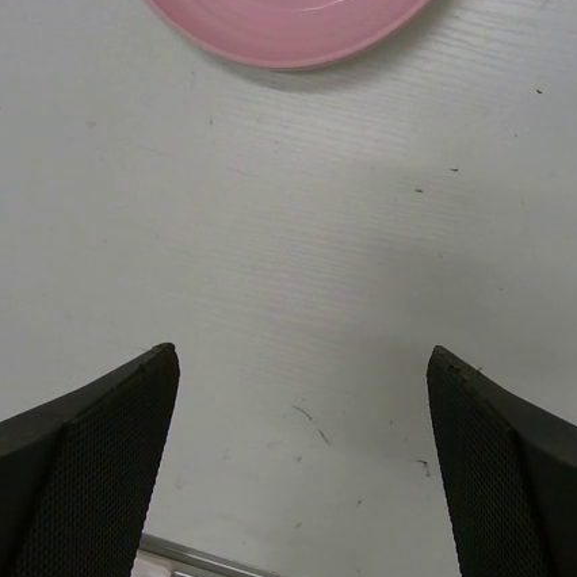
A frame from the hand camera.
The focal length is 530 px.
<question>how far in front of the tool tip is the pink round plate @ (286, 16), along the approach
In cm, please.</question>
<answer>21.1</answer>
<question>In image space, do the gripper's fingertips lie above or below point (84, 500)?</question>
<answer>above</answer>
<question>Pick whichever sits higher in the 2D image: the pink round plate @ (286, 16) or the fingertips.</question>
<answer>the pink round plate @ (286, 16)</answer>
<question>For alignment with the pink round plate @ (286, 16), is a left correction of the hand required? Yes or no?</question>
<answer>yes</answer>
